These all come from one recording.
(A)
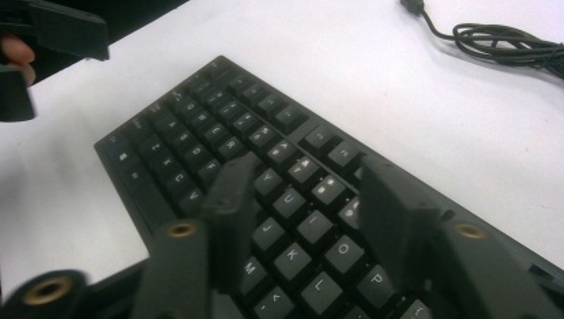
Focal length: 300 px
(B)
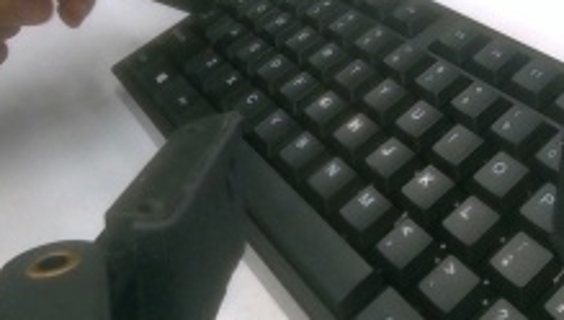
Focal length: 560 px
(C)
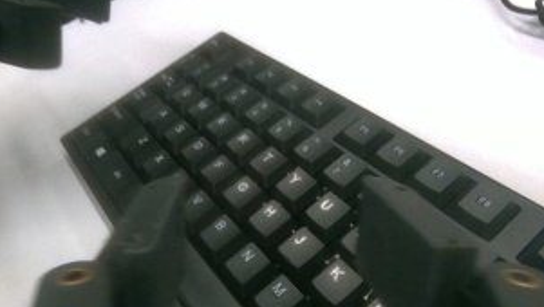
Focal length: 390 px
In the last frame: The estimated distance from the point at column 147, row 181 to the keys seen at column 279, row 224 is 7.5cm.
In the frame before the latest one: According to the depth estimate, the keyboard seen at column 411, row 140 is 19.4cm from the camera.
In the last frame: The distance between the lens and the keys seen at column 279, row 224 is 15.5cm.
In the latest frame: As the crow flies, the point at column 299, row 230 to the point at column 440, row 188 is 5.5cm.
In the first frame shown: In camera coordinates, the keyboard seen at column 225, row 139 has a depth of 19.0cm.
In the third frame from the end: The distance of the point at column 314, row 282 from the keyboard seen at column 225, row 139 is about 10.4cm.
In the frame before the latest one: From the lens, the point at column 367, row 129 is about 20.1cm away.
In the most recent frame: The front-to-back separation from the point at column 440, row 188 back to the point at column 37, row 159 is 8.5cm.
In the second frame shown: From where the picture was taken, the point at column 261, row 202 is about 20.3cm away.
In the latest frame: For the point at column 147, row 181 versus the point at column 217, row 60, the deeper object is the point at column 217, row 60.
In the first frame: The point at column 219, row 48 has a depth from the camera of 29.6cm.
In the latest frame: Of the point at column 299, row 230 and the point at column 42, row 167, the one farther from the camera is the point at column 42, row 167.
